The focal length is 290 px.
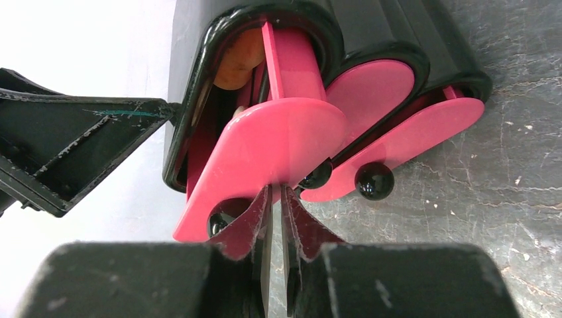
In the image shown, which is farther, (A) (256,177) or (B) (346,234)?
(B) (346,234)

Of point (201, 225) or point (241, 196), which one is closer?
point (241, 196)

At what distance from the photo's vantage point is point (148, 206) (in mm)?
601

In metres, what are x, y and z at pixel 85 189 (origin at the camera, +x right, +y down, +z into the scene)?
(-0.111, 0.017, 0.163)

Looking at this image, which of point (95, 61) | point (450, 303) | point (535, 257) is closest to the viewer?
point (450, 303)

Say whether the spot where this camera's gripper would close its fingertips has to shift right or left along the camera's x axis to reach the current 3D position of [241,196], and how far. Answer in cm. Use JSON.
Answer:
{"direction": "left", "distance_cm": 1.9}

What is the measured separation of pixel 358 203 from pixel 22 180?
25.8 centimetres

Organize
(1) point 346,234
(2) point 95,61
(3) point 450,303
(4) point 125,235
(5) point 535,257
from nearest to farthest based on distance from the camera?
1. (3) point 450,303
2. (5) point 535,257
3. (1) point 346,234
4. (2) point 95,61
5. (4) point 125,235

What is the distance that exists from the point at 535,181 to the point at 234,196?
0.171 metres

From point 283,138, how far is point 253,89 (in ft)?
0.182

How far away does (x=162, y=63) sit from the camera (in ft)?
1.732

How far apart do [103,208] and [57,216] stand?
473mm

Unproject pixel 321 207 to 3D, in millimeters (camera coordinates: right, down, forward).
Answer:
(50, 58, 347)

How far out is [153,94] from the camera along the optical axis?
0.537 metres

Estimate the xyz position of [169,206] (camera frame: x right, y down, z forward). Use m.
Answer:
(-0.238, 0.101, 0.621)

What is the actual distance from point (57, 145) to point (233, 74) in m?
0.108

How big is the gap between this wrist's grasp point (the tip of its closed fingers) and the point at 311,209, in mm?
223

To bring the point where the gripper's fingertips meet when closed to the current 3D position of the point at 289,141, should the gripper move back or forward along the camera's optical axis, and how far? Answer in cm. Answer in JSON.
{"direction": "back", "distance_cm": 3.3}

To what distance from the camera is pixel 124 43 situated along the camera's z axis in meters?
0.495

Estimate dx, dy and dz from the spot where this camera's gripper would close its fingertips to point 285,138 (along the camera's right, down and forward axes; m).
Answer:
(0.004, -0.025, -0.035)

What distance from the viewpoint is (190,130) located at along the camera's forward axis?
17.4cm

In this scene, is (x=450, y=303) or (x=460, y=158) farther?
(x=460, y=158)

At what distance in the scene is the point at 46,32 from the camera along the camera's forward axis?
448 mm

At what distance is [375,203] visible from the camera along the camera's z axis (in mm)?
269

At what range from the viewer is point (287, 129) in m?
0.110

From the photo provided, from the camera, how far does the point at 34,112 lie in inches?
6.04

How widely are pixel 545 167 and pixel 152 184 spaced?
59.9 centimetres
